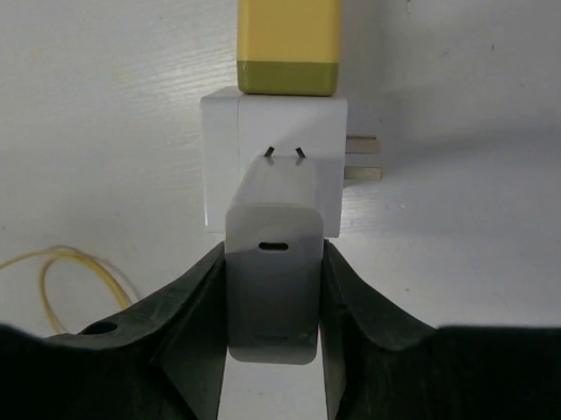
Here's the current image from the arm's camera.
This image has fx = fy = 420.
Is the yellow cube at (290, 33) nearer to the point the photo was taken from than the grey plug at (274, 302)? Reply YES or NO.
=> NO
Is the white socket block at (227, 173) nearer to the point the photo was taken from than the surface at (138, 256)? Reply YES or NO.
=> YES
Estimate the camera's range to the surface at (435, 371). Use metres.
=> approximately 0.037 metres
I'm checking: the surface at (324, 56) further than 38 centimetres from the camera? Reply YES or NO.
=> NO
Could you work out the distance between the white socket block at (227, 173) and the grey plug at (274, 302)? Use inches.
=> approximately 2.6 inches
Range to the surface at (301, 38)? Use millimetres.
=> approximately 157 millimetres
